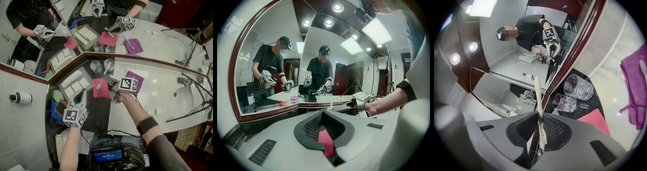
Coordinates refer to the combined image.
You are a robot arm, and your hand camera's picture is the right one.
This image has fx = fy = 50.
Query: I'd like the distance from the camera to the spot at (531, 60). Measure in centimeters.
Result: 108.1
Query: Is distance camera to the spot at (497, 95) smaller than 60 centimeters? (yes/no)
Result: No.
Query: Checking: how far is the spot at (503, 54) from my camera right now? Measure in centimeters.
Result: 102.0
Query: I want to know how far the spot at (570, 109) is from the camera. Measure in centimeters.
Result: 19.8
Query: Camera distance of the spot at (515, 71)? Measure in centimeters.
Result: 81.9
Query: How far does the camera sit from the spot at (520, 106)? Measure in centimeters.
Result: 150.5
